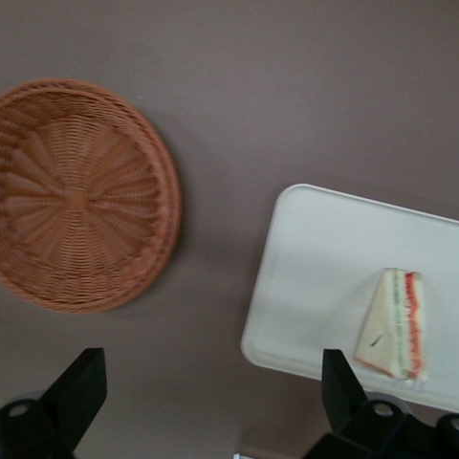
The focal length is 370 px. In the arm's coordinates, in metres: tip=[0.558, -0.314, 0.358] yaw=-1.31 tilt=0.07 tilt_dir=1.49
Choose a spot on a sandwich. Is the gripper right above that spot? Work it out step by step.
Sandwich: at (397, 322)
Where the gripper would land: (250, 235)
Offset right in the image ≈ 0.184 m
Offset up in the image ≈ -0.100 m
Image right, in the arm's axes = (cos(yaw), sin(yaw)) = (cos(-1.31), sin(-1.31)) = (0.258, -0.966)
Image up, in the arm's axes = (-sin(yaw), cos(yaw)) = (0.966, 0.258)
Move = offset right × image right + offset up × image up = 0.184 × (0.258, -0.966) + (-0.100) × (0.966, 0.258) = (-0.049, -0.204) m
Target = tip + move = (0.558, -0.314) + (-0.049, -0.204) = (0.509, -0.518) m
Length of the move = √((-0.049)² + (-0.204)²) = 0.210 m
Lined up (within 0.02 m)? 0.210 ≥ 0.02, so no
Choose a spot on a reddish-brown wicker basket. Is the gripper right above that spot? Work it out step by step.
Reddish-brown wicker basket: at (66, 197)
Where the gripper would land: (250, 235)
Offset right in the image ≈ -0.249 m
Offset up in the image ≈ 0.055 m
Image right, in the arm's axes = (cos(yaw), sin(yaw)) = (cos(-1.31), sin(-1.31)) = (0.258, -0.966)
Image up, in the arm's axes = (-sin(yaw), cos(yaw)) = (0.966, 0.258)
Move = offset right × image right + offset up × image up = -0.249 × (0.258, -0.966) + 0.055 × (0.966, 0.258) = (-0.011, 0.255) m
Target = tip + move = (0.558, -0.314) + (-0.011, 0.255) = (0.547, -0.059) m
Length of the move = √((-0.011)² + 0.255²) = 0.255 m
Lined up (within 0.02 m)? 0.255 ≥ 0.02, so no
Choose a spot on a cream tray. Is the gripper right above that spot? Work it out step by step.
Cream tray: at (338, 259)
Where the gripper would land: (250, 235)
Offset right in the image ≈ 0.121 m
Offset up in the image ≈ -0.033 m
Image right, in the arm's axes = (cos(yaw), sin(yaw)) = (cos(-1.31), sin(-1.31)) = (0.258, -0.966)
Image up, in the arm's axes = (-sin(yaw), cos(yaw)) = (0.966, 0.258)
Move = offset right × image right + offset up × image up = 0.121 × (0.258, -0.966) + (-0.033) × (0.966, 0.258) = (-0.001, -0.125) m
Target = tip + move = (0.558, -0.314) + (-0.001, -0.125) = (0.557, -0.439) m
Length of the move = √((-0.001)² + (-0.125)²) = 0.125 m
Lined up (within 0.02 m)? 0.125 ≥ 0.02, so no
